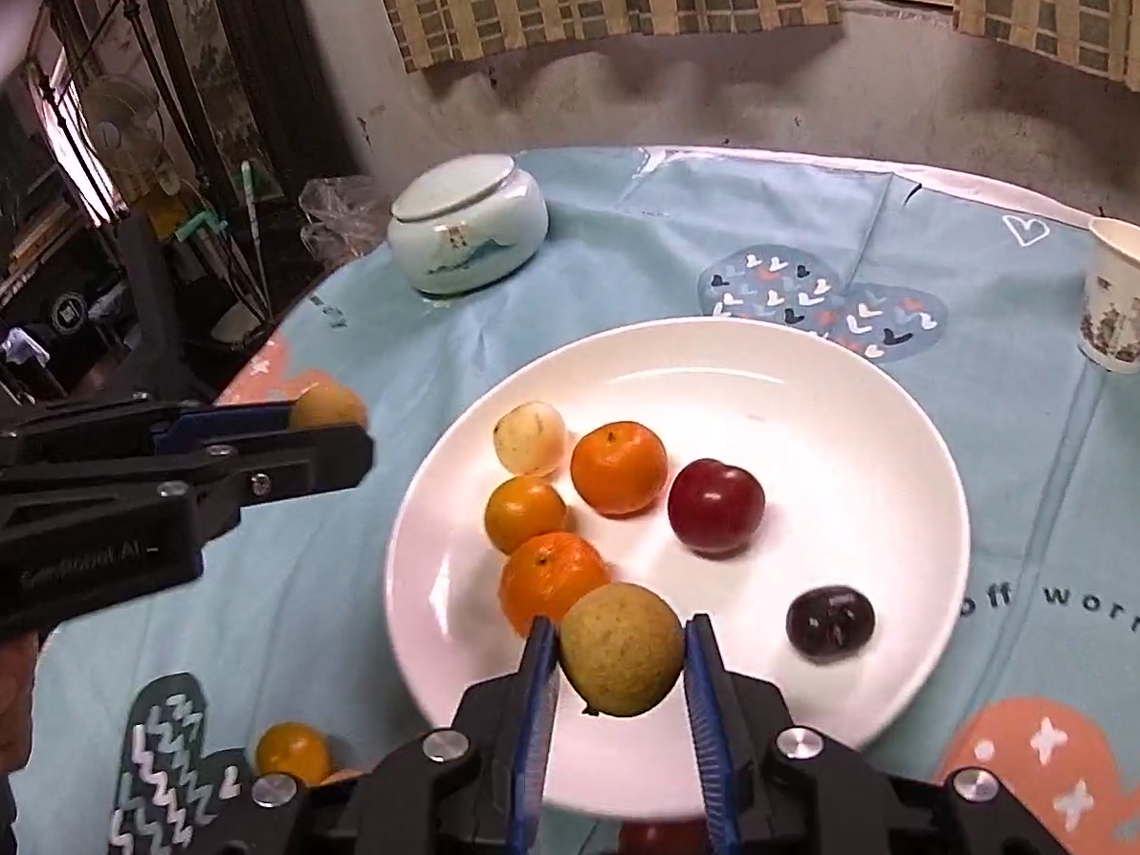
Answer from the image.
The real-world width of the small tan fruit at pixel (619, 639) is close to 2.4 cm.
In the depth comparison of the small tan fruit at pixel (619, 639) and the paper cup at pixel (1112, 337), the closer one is the small tan fruit.
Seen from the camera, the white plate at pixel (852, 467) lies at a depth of 26.0 cm.
